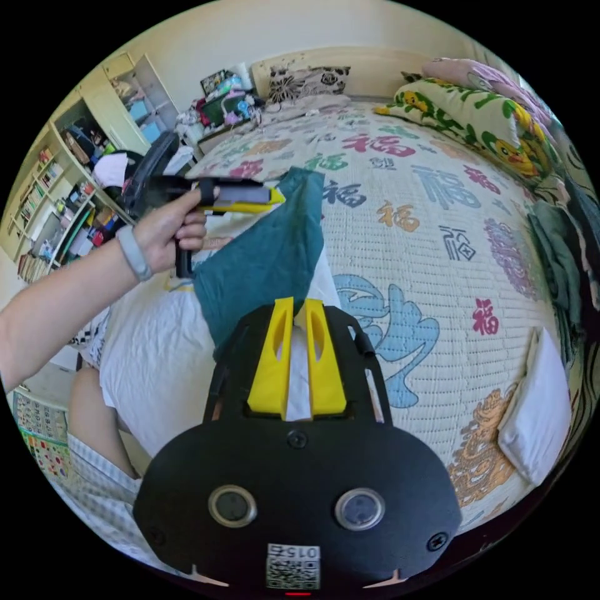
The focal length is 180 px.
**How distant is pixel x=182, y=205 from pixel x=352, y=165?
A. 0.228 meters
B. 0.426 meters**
B.

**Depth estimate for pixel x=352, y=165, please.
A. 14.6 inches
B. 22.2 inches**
A.

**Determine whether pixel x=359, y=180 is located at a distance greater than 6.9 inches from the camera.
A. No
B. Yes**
B.

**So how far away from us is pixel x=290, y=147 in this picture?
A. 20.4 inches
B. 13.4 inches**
A.

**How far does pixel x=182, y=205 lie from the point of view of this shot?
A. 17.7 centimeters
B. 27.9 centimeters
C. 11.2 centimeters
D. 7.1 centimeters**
A.

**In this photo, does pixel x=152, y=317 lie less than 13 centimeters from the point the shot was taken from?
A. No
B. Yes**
A.

